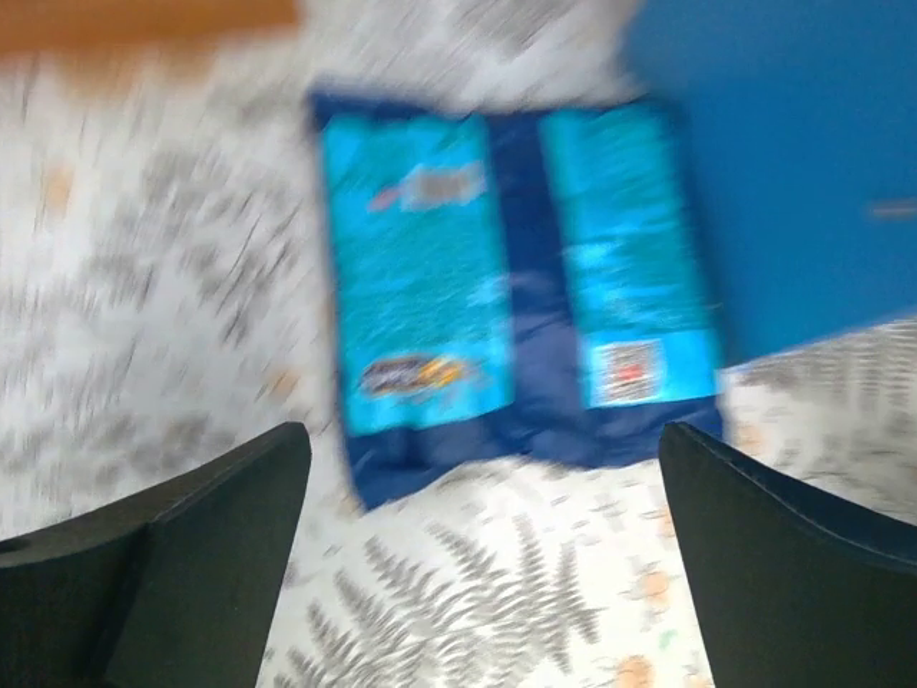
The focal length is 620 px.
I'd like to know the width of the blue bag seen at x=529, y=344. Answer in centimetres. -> 17.4 cm
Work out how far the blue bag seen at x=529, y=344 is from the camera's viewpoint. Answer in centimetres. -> 27.2 cm
